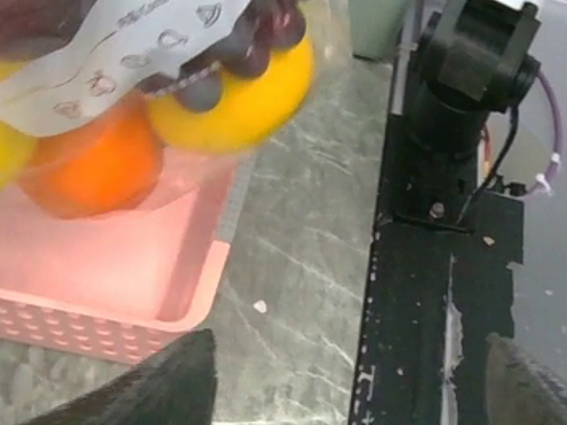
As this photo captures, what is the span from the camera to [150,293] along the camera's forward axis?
1.623 feet

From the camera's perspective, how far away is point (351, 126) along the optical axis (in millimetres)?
613

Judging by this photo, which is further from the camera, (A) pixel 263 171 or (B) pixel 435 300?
(A) pixel 263 171

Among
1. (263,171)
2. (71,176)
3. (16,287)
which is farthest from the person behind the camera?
(263,171)

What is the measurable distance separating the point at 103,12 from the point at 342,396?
30.5 cm

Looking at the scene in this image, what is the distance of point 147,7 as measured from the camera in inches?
10.08

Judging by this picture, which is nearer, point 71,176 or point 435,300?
point 71,176

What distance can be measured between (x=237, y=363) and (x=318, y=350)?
56 mm

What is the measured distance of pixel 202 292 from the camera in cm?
40.6

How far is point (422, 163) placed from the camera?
22.93 inches

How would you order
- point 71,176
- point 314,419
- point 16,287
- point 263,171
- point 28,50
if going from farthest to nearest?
point 263,171
point 16,287
point 314,419
point 71,176
point 28,50

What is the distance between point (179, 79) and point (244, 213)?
262 millimetres

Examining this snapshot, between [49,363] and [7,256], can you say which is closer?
[49,363]

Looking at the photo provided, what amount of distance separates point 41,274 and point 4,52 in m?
0.274

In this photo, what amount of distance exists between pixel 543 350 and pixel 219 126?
0.319 m

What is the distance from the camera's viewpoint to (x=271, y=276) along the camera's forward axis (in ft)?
1.691

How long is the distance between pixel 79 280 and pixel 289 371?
155mm

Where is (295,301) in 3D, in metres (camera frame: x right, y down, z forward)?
(0.010, 0.065, 0.504)

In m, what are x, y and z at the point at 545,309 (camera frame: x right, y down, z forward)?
(0.206, 0.076, 0.521)

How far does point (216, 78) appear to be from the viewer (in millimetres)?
295

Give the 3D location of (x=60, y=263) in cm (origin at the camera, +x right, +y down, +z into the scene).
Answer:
(-15.1, 3.6, 50.0)

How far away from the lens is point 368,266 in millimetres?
530

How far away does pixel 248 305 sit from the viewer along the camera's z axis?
0.499 metres
